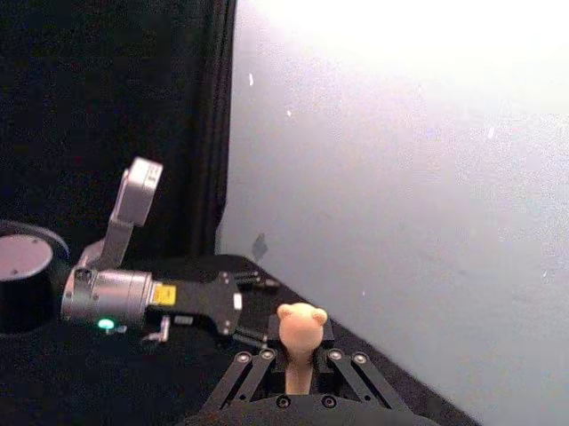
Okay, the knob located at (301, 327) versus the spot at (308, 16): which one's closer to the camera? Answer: the knob located at (301, 327)
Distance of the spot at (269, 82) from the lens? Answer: 81.2 centimetres
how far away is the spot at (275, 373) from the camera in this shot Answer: 12.9 centimetres
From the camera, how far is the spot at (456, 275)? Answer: 47.0 centimetres
